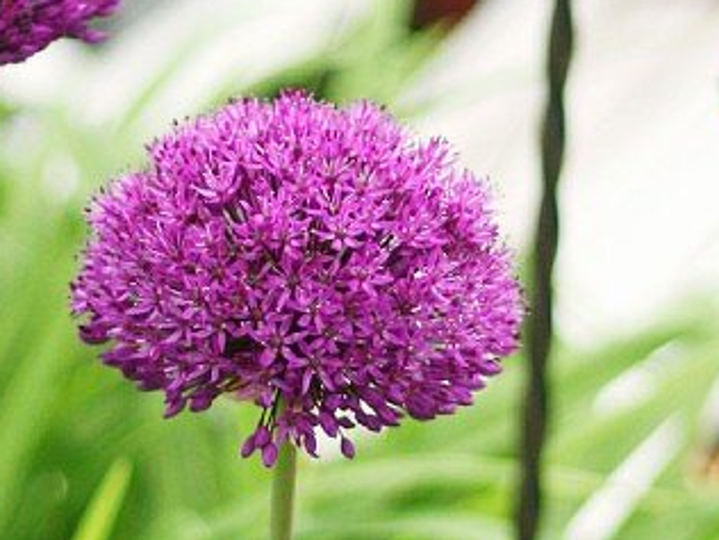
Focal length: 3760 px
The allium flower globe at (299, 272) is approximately 80 mm in width.
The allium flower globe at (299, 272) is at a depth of 683 mm.
